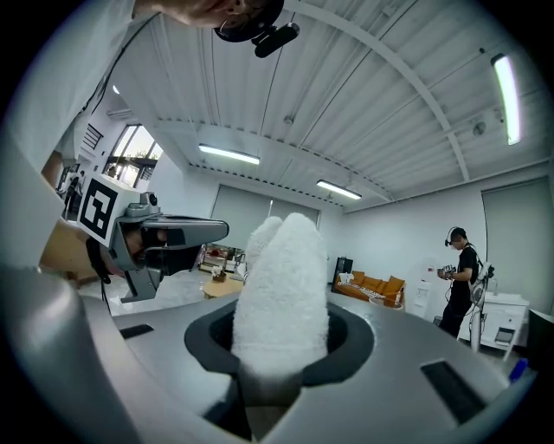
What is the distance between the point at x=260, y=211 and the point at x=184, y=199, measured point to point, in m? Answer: About 2.540 metres
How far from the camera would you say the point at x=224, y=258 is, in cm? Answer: About 376.8 centimetres
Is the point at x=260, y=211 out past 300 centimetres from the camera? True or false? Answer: True
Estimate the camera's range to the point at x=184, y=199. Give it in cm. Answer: About 362.0 centimetres
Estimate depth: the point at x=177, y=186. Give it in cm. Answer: About 354.6 centimetres
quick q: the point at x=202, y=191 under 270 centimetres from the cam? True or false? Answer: False
